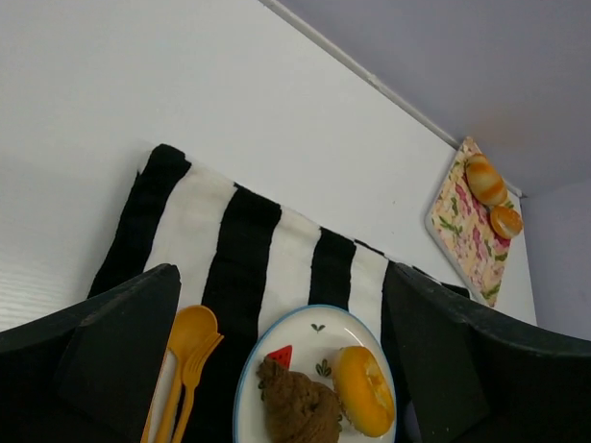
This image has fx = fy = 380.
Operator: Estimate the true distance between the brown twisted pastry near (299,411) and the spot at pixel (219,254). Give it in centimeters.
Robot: I get 15.5 cm.
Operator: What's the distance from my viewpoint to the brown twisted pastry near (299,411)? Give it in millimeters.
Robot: Close to 311 mm.
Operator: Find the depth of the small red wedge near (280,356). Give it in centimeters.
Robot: Estimated at 36.0 cm.
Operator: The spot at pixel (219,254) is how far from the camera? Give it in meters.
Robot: It's 0.355 m away.
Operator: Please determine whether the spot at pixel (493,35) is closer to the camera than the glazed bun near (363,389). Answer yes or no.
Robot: no
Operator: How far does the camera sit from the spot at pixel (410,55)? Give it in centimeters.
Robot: It's 60.3 cm away.
